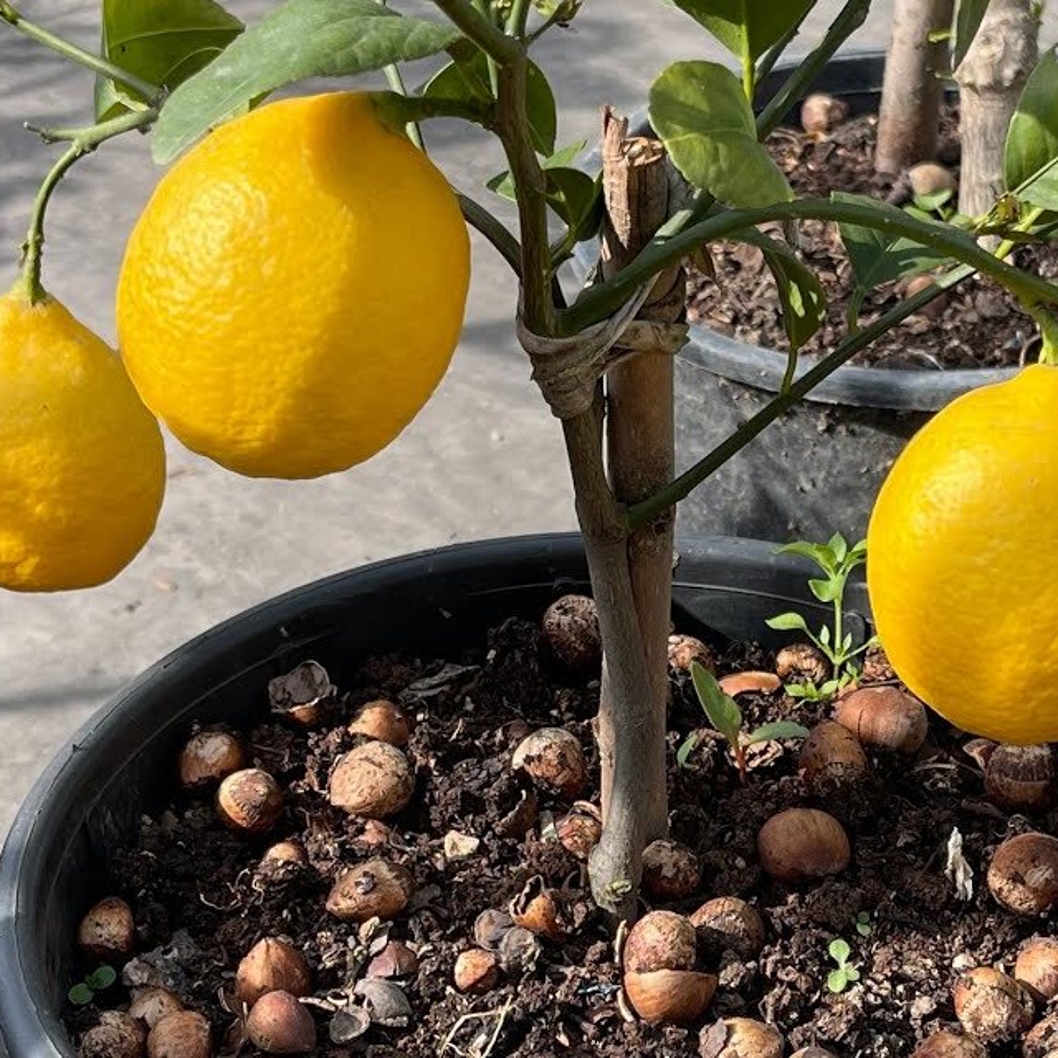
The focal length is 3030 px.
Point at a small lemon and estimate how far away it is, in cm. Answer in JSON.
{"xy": [1038, 556], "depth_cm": 64.5}
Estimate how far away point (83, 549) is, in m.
0.707
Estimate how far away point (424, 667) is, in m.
0.993
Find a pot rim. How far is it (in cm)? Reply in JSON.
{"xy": [928, 379], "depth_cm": 112.2}
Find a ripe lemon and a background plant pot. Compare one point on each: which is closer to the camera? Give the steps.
Ripe lemon: pixel (293, 288), depth ≈ 61.6 cm
Background plant pot: pixel (898, 402), depth ≈ 112.3 cm
Depths: 61.6 < 112.3
Closer to the camera: ripe lemon
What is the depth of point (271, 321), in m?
0.617
